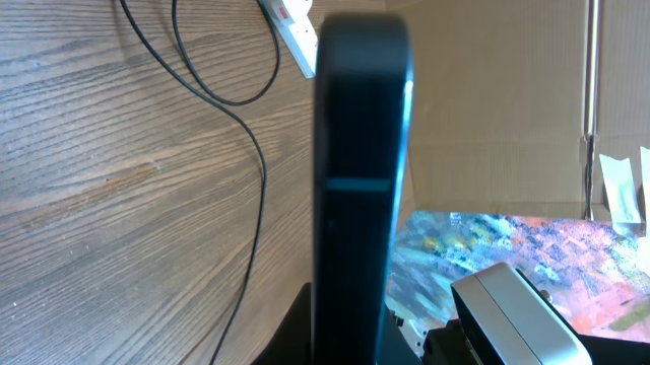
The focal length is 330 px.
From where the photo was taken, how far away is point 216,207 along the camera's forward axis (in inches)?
17.40

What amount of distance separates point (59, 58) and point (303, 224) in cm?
40.3

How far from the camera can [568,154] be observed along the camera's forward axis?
79.9 centimetres

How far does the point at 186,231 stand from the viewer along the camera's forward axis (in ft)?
1.330

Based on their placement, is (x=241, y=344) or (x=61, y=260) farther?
(x=241, y=344)

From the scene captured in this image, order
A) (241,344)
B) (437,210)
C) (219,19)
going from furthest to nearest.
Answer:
(437,210) → (241,344) → (219,19)

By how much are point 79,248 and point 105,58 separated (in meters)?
0.191

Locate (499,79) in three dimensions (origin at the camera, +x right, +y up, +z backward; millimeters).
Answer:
(431, 258, -813)

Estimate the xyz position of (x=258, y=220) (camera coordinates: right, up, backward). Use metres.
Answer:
(-0.103, -0.057, -0.505)

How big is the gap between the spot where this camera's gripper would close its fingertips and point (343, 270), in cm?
4.5

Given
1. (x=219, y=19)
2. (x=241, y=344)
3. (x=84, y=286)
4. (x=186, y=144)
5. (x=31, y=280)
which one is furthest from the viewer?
(x=241, y=344)

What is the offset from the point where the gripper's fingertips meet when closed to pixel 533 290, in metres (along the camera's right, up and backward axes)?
(0.073, -0.003, -0.018)

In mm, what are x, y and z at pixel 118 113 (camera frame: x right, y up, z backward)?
(-216, 73, -341)

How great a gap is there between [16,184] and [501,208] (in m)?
1.004

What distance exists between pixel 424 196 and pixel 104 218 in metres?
0.889

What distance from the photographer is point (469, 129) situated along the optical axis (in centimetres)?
89.3

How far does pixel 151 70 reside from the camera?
1.214 feet

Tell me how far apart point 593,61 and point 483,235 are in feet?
1.742

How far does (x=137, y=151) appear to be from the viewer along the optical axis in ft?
1.173

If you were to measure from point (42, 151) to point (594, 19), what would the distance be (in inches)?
37.87

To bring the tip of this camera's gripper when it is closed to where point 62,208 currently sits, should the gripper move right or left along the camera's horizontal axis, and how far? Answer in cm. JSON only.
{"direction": "left", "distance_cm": 24.3}

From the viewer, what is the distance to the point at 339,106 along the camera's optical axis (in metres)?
0.045

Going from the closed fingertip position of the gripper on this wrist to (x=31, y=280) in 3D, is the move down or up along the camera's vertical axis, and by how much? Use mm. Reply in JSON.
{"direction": "down", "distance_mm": 51}

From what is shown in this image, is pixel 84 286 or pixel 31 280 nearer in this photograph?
pixel 31 280

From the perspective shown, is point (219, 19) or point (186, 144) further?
point (219, 19)

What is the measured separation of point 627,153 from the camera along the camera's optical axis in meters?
0.743

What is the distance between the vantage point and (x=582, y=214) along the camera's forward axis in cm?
83.2
